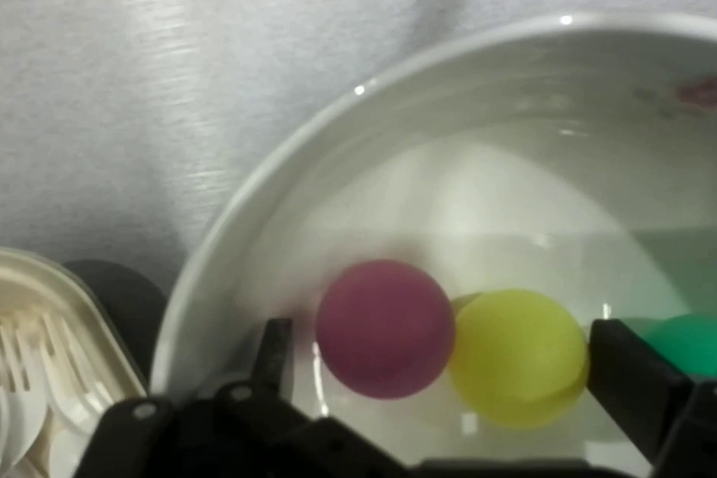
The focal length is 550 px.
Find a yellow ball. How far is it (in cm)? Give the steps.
Location: (520, 356)
Opposite edges: (509, 426), (531, 291)
Size in the image = √((531 − 509)² + (426 − 291)²) = 137 px
Real size ≈ 3.8 cm
Distance = focal length × real size / size in the image = 550 × 3.8 / 137 = 15.3 cm
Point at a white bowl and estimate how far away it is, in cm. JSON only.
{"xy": [534, 163], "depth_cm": 16.2}
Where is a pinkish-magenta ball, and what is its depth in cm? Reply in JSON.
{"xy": [386, 320], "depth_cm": 15.3}
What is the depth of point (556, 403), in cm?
14.9
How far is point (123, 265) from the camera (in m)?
0.188
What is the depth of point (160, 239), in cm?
18.5
